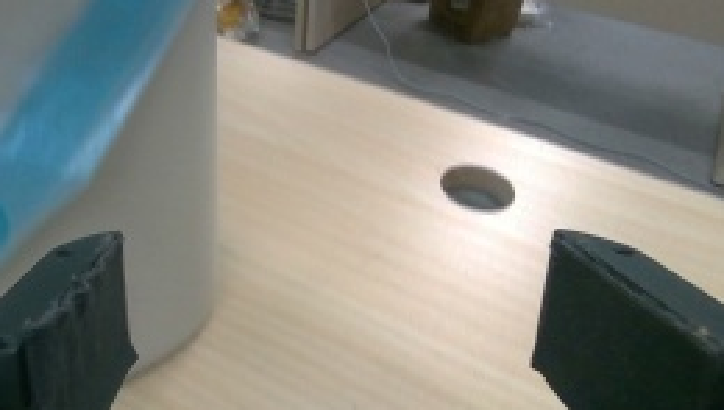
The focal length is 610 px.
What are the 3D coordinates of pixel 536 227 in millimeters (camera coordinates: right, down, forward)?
(108, 15, 401)

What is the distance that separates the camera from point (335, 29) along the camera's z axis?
1893 millimetres

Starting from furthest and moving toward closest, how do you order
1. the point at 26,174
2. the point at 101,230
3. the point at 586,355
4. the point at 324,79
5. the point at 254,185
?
the point at 324,79
the point at 254,185
the point at 101,230
the point at 26,174
the point at 586,355

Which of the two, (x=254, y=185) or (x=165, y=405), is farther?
(x=254, y=185)

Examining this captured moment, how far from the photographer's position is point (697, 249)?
40.6cm

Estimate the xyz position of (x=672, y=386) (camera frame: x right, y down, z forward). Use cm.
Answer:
(3.5, 2.1, 7.4)

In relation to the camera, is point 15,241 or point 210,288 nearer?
point 15,241

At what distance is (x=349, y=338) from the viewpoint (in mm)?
316

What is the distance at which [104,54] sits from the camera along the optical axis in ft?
0.53

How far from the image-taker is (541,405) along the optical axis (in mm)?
303

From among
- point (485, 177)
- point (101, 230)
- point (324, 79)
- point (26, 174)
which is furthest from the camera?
point (324, 79)

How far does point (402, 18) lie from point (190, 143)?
1938 mm

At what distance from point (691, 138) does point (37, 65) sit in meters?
1.81

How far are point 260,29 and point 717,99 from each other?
135.3 centimetres

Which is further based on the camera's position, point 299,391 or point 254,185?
point 254,185

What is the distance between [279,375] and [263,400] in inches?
0.63

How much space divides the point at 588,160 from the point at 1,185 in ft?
1.32

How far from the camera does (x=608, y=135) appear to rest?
1666 millimetres

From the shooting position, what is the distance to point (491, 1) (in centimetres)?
189.3

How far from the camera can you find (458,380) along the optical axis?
1.004 ft

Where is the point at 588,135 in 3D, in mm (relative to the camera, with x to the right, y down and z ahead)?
(574, -177, 1656)

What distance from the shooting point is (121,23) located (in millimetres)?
162

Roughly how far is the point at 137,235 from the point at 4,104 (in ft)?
0.28
